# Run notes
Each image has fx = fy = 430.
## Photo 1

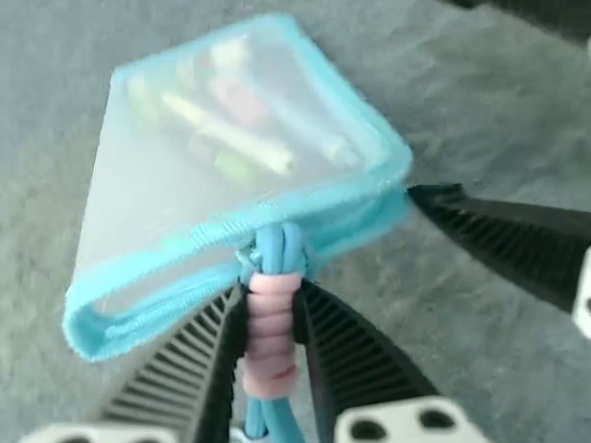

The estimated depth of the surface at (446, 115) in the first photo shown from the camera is 23.8 cm.
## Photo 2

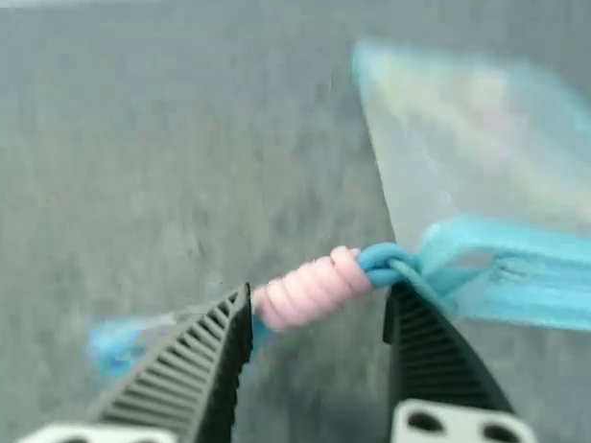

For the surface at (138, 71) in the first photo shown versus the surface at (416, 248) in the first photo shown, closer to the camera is the surface at (416, 248) in the first photo shown.
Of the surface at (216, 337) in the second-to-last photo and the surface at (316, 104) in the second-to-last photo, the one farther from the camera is the surface at (316, 104) in the second-to-last photo.
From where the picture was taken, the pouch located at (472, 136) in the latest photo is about 22.0 cm away.
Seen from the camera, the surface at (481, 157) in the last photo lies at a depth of 21.3 cm.
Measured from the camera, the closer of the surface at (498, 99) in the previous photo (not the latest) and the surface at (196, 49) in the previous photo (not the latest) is the surface at (498, 99) in the previous photo (not the latest).
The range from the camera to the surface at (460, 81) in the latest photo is 24.3 cm.
